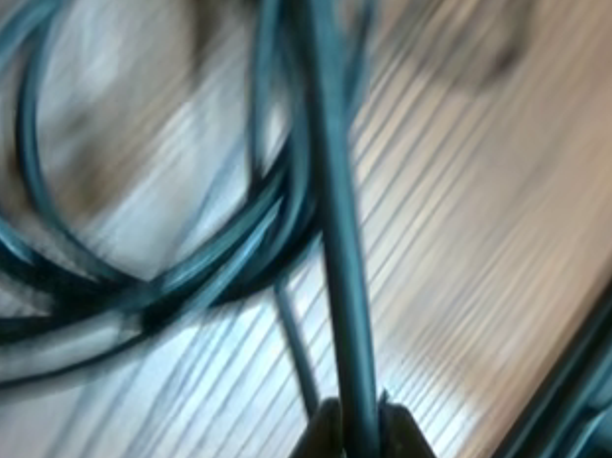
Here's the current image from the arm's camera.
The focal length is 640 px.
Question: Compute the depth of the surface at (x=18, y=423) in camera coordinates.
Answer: Approximately 16.6 centimetres.

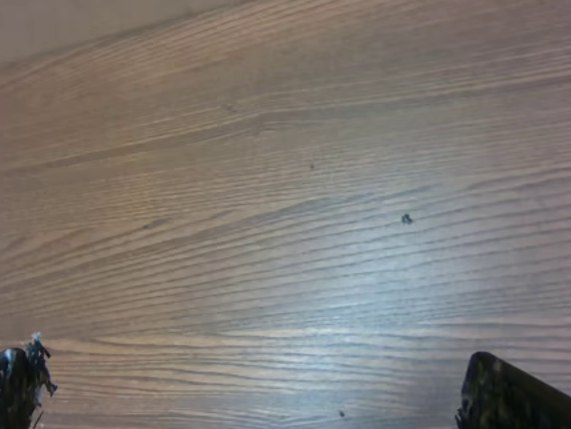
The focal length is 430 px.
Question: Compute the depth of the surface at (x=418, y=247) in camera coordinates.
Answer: Approximately 38.8 centimetres.

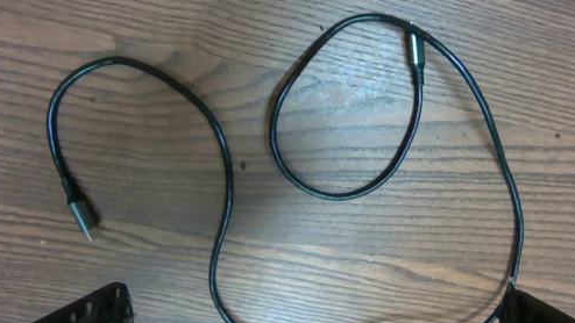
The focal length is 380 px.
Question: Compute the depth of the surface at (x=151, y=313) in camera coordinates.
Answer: Approximately 28.7 centimetres.

